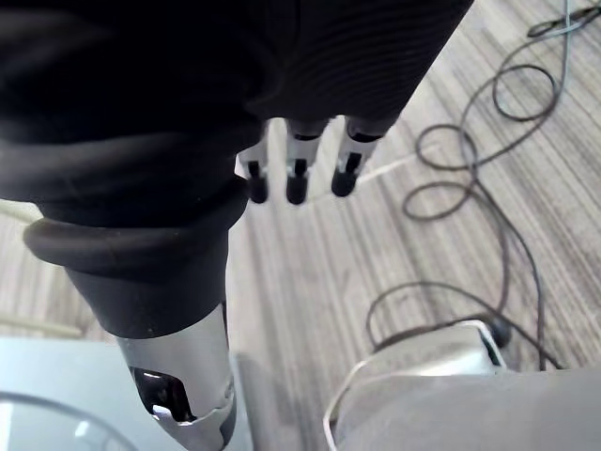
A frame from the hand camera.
please estimate depth for point (486, 277)
Answer:
436 mm
Checking: how far is point (587, 172) from my camera right now?
Answer:
414 mm
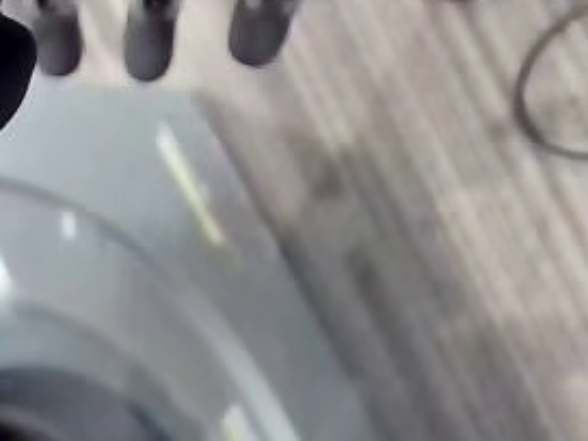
please estimate depth for point (437, 215)
Answer:
629 mm
Checking: how far is point (87, 197) from my camera right now?
Answer:
347 mm
